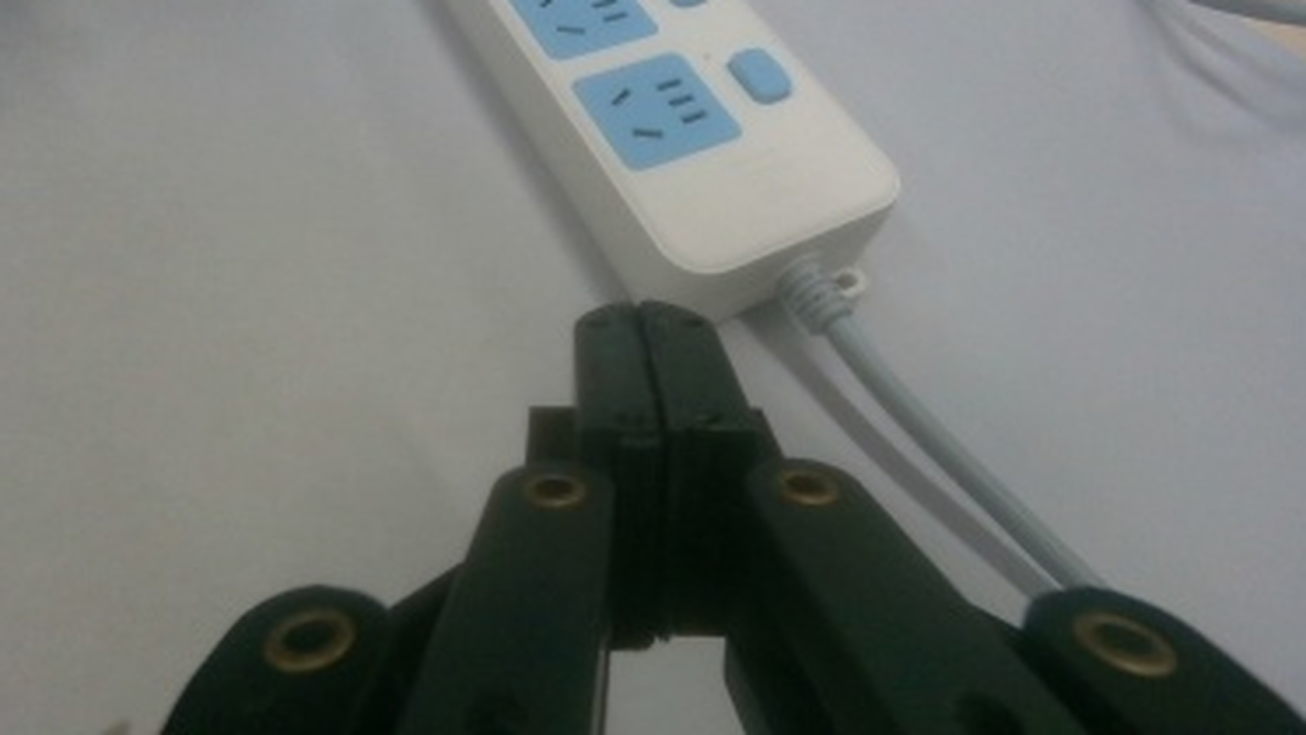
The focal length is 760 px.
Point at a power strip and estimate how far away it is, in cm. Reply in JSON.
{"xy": [723, 173], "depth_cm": 18.8}
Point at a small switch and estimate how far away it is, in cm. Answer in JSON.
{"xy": [754, 64], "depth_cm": 20.5}
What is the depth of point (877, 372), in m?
0.180
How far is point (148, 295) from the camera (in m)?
0.190
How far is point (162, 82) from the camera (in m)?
0.227
